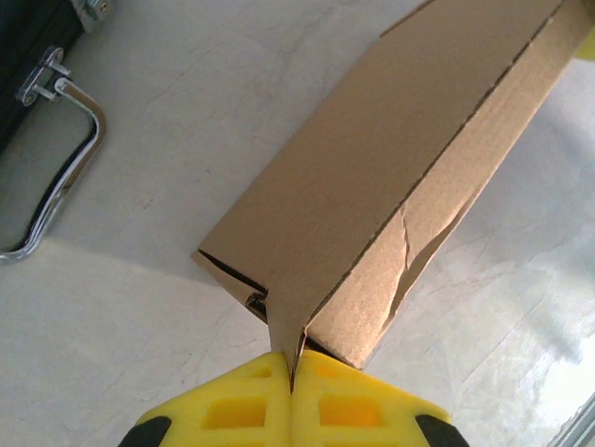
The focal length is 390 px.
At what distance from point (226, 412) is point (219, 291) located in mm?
177

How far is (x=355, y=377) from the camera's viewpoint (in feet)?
0.248

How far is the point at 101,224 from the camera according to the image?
8.98 inches

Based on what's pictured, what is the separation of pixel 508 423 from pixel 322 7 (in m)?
0.339

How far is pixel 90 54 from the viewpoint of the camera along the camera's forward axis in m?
0.232

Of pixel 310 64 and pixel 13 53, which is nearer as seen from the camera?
pixel 13 53

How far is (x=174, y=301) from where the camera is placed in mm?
237

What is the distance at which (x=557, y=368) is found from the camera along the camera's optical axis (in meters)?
0.313

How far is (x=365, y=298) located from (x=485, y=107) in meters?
0.072

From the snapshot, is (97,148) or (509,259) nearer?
(97,148)

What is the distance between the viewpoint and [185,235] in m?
0.241

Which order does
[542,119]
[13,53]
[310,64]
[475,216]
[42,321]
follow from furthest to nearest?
[542,119], [475,216], [310,64], [42,321], [13,53]

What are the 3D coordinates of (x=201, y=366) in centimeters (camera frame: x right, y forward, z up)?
(-6.0, 23.8, -8.8)

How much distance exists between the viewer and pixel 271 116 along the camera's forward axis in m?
0.261

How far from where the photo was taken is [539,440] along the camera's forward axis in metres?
0.304

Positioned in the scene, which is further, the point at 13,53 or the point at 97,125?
the point at 97,125

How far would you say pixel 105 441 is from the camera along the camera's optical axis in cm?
22.1

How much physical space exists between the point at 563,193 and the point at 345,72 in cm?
21.0

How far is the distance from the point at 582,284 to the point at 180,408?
366mm

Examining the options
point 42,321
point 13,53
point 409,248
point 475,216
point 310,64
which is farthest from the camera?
point 475,216

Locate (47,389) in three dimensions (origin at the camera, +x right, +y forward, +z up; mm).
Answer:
(-142, 215, -94)

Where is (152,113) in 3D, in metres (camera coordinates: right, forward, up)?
(-0.090, 0.240, 0.068)

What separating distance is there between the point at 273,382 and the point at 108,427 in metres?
0.203
